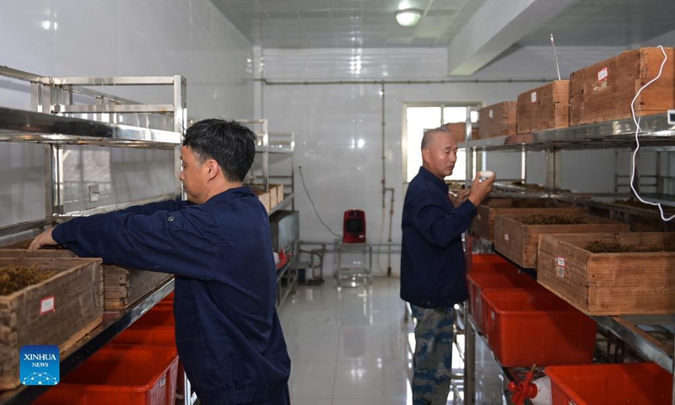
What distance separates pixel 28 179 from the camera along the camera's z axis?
8.64ft

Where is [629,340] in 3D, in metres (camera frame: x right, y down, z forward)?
(0.91, 0.43, 1.68)

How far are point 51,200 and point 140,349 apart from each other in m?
0.91

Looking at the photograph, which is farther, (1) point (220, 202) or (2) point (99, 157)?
(2) point (99, 157)

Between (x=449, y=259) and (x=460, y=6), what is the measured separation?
11.3 feet

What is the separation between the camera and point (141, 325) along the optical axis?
8.56ft

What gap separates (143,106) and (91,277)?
1103 millimetres

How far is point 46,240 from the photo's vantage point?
1618 mm

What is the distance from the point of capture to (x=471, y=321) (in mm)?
3553

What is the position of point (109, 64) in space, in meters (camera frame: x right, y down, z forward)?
(-1.43, -0.86, 3.37)

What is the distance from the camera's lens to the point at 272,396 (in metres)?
1.82

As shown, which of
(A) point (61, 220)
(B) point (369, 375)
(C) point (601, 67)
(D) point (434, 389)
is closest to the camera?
(C) point (601, 67)

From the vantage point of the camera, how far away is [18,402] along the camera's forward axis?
120 centimetres

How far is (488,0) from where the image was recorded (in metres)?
5.27

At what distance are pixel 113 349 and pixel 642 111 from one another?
7.04ft

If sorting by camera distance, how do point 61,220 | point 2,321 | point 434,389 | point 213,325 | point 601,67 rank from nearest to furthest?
point 2,321
point 213,325
point 601,67
point 61,220
point 434,389

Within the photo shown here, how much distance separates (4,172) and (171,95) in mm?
2050

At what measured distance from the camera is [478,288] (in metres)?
3.34

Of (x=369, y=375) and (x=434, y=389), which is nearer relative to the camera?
(x=434, y=389)

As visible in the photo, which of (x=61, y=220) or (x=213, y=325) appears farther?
(x=61, y=220)

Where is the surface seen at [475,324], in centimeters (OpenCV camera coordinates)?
(87, 77, 341)

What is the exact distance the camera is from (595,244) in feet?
7.09

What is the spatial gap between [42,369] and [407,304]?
4.83 meters
